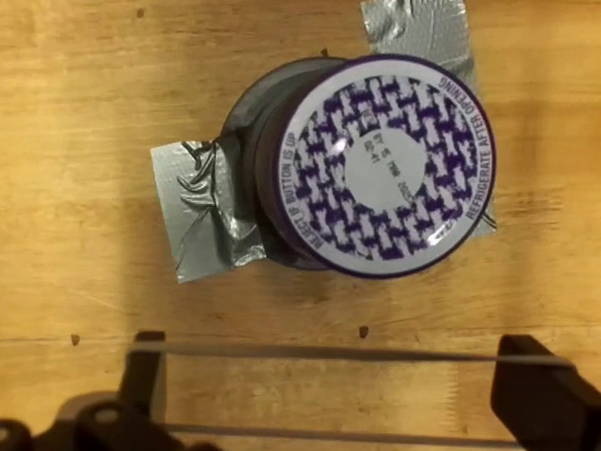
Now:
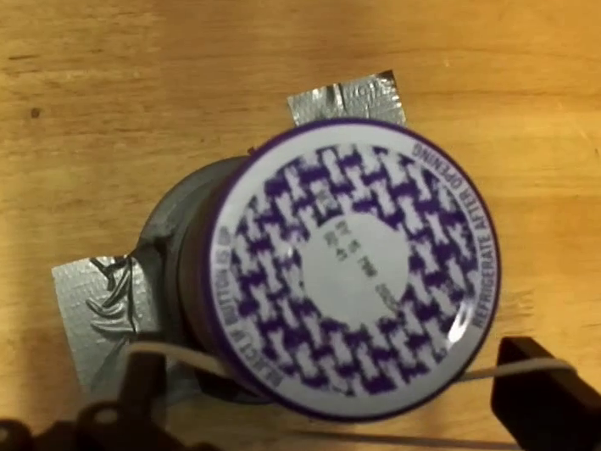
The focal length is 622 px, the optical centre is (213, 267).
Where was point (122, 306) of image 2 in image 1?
[206, 183]
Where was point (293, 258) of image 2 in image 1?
[339, 159]
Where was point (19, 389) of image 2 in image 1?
[121, 245]
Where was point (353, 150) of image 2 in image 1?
[393, 80]
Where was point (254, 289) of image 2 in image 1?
[309, 179]
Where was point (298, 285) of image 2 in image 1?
[341, 178]
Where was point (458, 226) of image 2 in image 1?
[466, 143]
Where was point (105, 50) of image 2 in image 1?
out of view
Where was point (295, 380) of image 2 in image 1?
[331, 245]
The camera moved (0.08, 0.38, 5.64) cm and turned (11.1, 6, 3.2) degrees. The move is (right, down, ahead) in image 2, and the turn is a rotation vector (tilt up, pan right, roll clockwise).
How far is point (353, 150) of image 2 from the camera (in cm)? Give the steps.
Same point in image 1: (393, 80)
Lens distortion: small
Corrected for the turn = (393, 80) rotated by (-11.1, -6, -3.2) degrees = (312, 201)
Shift in y = 201 - 150 = 51 px
Pixels from centre = 201 - 267 = -66 px
Depth = (focal length * move down - pixels from centre * move ahead) / shift = (622 * 0.38 - (-66) * 5.64) / 51 = (236.36 - (-372.24)) / 51 = 608.6 / 51 = 11.9 cm
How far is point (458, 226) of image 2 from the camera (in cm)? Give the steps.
Same point in image 1: (466, 143)
Lens distortion: small
Corrected for the turn = (466, 143) rotated by (-11.1, -6, -3.2) degrees = (385, 256)
Shift in x = 385 - 458 = -73 px
Pixels from centre = 385 - 213 = 172 px
Depth = (focal length * move right - pixels from centre * move ahead) / shift = (622 * 0.08 - 172 * 5.64) / (-73) = (49.76 - 970.08) / (-73) = -920.32 / (-73) = 12.6 cm
